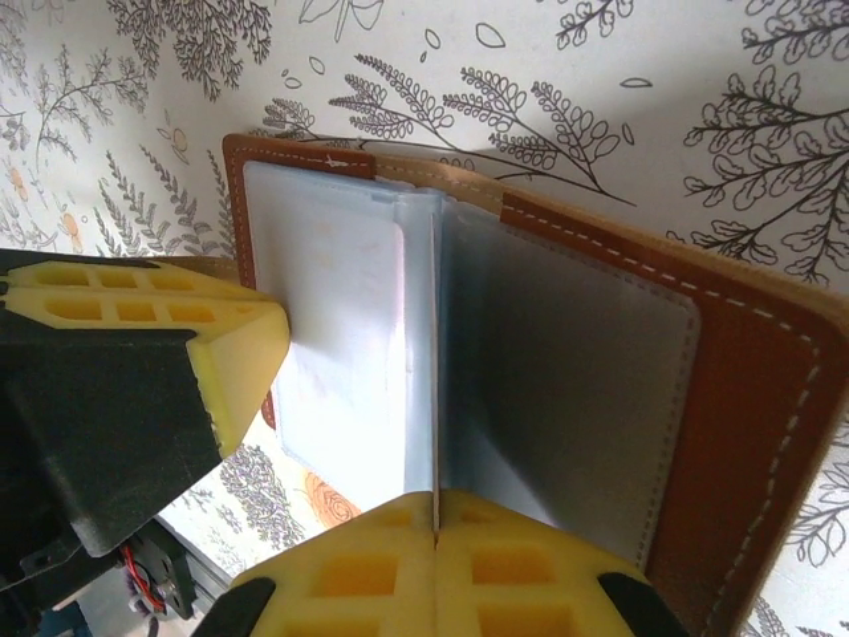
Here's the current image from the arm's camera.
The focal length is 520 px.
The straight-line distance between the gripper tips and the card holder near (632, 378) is 0.042 m.
